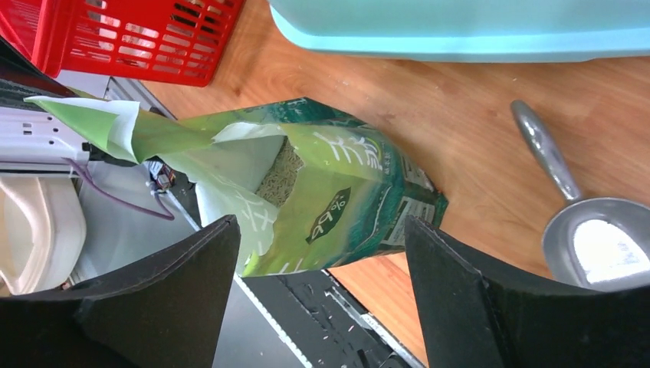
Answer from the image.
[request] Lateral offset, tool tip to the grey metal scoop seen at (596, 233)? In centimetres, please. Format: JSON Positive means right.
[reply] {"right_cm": 23.2}
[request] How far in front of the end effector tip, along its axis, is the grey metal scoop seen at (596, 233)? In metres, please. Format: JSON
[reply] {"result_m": 0.058}
